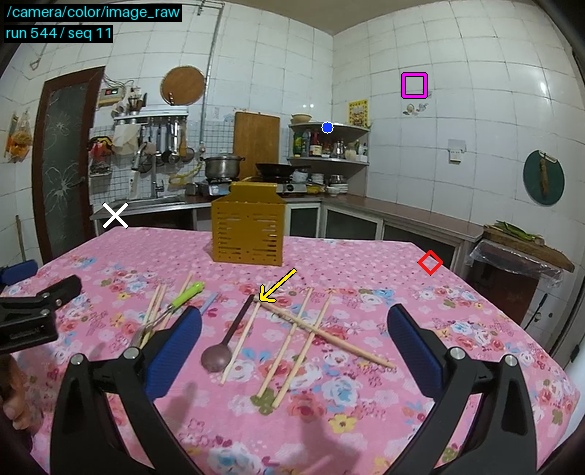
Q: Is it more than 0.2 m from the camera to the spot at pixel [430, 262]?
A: yes
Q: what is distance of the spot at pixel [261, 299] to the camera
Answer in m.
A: It's 0.327 m away.
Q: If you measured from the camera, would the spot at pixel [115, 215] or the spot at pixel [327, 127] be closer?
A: The spot at pixel [115, 215] is the nearer one.
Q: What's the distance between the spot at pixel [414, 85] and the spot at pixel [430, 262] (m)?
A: Around 1.665 m.
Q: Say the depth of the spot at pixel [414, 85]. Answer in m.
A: Its depth is about 1.322 m.
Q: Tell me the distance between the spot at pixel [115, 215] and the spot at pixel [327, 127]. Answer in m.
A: It comes to 1.771 m.
